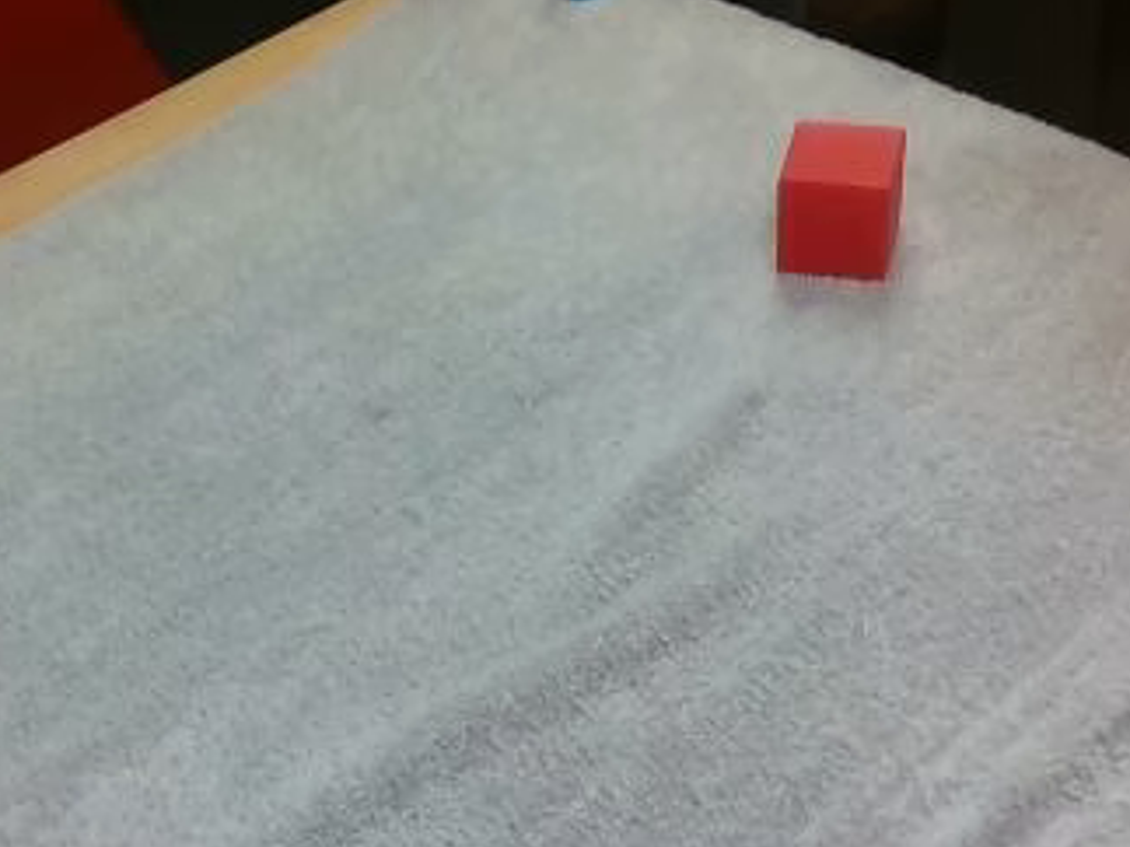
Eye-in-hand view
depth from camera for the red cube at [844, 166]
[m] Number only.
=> 0.652
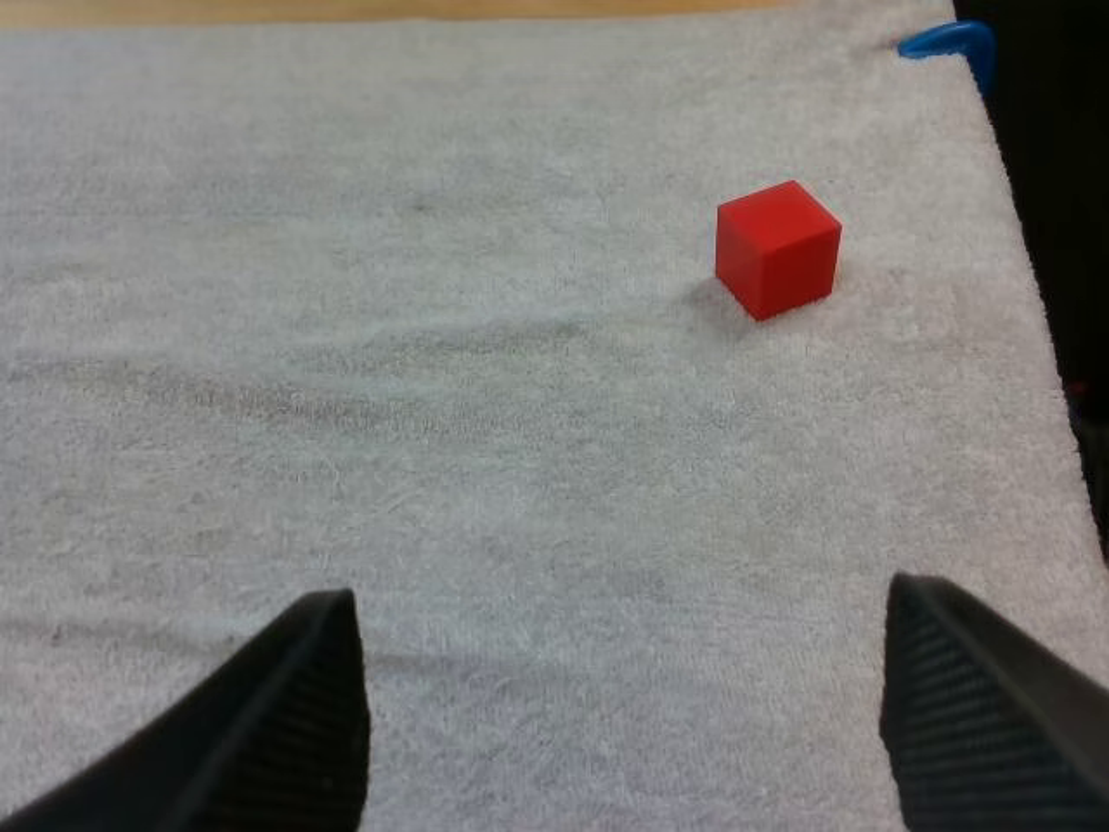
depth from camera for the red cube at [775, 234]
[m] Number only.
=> 0.451
